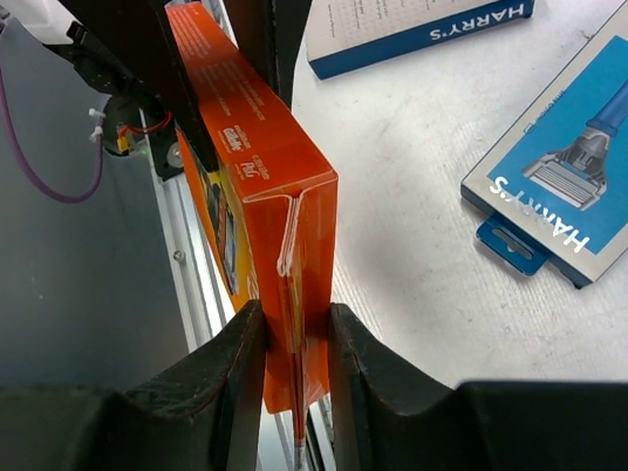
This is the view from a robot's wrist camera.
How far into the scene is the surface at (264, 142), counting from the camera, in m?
Approximately 0.126 metres.

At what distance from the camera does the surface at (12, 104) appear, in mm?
The depth is 605 millimetres.

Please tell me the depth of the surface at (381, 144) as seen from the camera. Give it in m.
Somewhere near 0.415 metres.

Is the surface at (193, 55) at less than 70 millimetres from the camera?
Nope.

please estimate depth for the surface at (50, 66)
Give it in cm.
About 59.3 centimetres from the camera.

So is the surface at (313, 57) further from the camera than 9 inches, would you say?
Yep.

